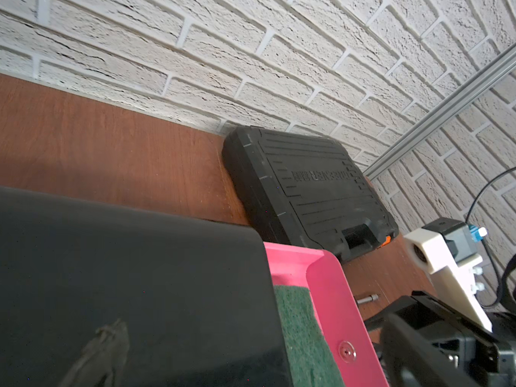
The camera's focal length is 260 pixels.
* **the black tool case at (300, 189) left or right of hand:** right
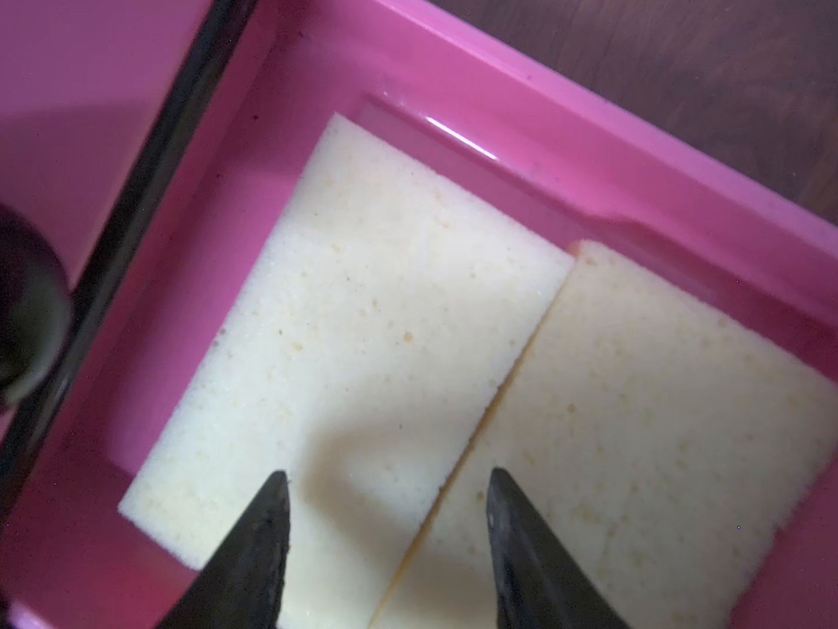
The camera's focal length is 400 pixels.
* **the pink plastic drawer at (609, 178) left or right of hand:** right
